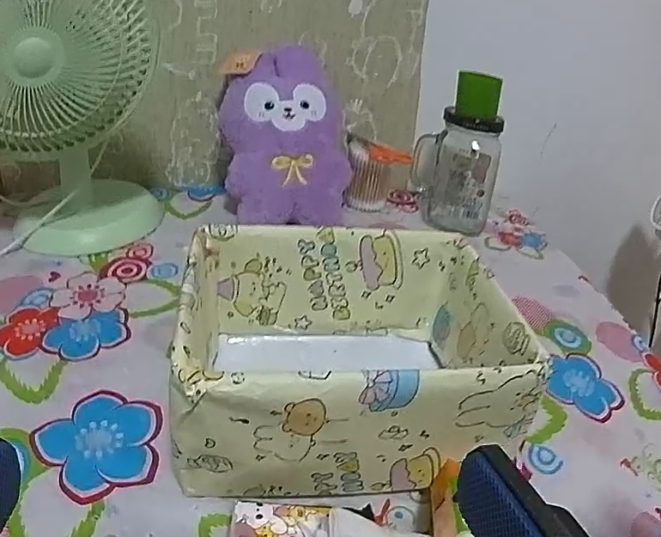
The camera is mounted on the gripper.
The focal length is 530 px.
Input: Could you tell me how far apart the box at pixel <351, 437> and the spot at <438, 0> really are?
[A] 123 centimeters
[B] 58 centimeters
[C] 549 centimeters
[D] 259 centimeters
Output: B
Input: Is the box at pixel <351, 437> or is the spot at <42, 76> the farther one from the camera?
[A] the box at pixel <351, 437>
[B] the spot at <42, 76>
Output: B
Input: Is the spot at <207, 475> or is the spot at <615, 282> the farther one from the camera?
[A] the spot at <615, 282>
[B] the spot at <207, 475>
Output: A
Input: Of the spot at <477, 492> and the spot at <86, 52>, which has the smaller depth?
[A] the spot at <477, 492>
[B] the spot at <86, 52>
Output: A
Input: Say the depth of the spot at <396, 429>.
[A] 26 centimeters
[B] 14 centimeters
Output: A
